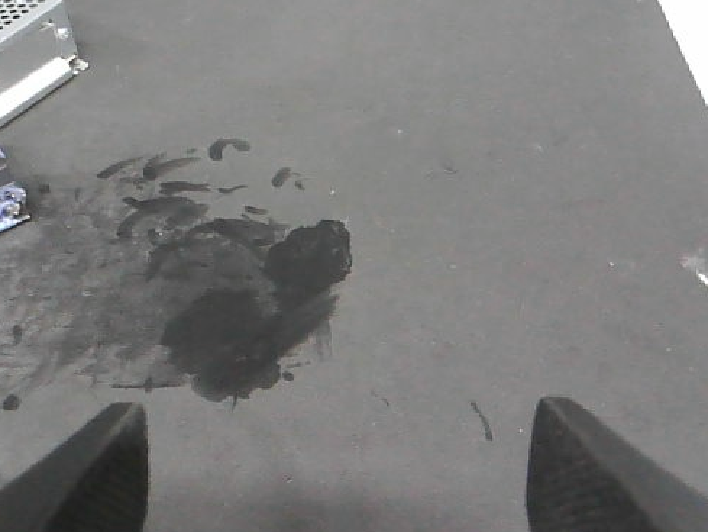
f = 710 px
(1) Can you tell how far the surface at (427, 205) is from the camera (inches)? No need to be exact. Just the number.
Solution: 14
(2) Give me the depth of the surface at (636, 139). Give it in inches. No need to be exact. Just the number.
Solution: 16
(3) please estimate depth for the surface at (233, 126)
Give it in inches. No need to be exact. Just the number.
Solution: 15
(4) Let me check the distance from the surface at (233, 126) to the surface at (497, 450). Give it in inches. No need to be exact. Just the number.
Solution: 9
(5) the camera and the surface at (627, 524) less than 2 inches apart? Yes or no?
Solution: no
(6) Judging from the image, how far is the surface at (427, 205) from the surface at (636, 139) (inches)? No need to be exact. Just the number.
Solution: 5
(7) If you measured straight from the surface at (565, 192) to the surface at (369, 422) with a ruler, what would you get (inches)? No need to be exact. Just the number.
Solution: 7
